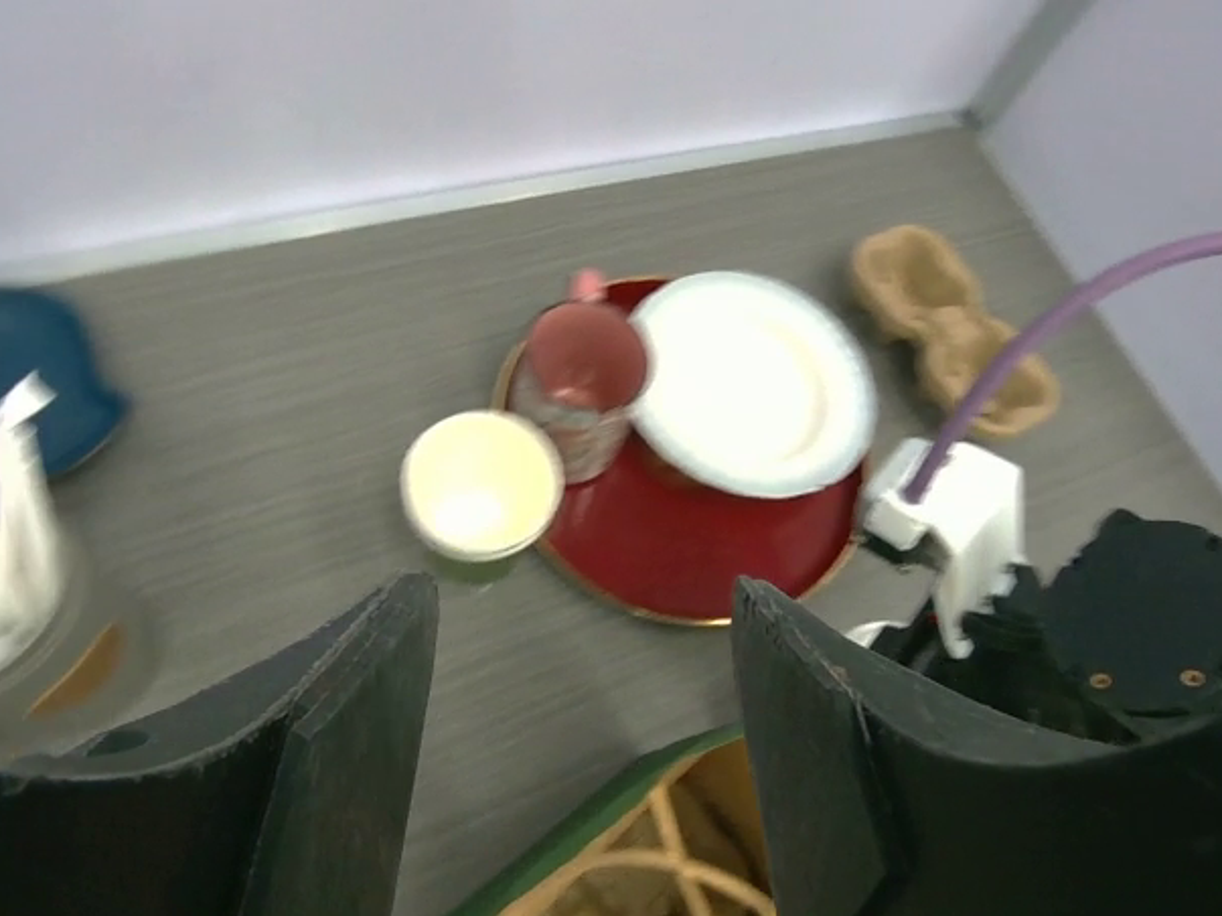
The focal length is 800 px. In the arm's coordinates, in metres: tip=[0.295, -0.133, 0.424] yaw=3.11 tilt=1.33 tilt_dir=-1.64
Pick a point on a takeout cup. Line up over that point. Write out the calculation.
Takeout cup: at (483, 485)
Going straight down, the gripper lands at: (476, 793)
Error right in the picture ≈ -0.012 m
Error up in the picture ≈ 0.157 m
Picture right, in the arm's axes = (cos(yaw), sin(yaw)) = (cos(3.11), sin(3.11)) = (-1.000, 0.032)
Picture up, in the arm's axes = (-sin(yaw), cos(yaw)) = (-0.032, -1.000)
Move = error right × picture right + error up × picture up = -0.012 × (-1.000, 0.032) + 0.157 × (-0.032, -1.000) = (0.007, -0.157) m
Goal = tip + move = (0.295, -0.133) + (0.007, -0.157) = (0.302, -0.290) m
Distance to move = √(0.007² + (-0.157)²) = 0.157 m
Already lined up (within 0.02 m)? 0.157 ≥ 0.02, so no
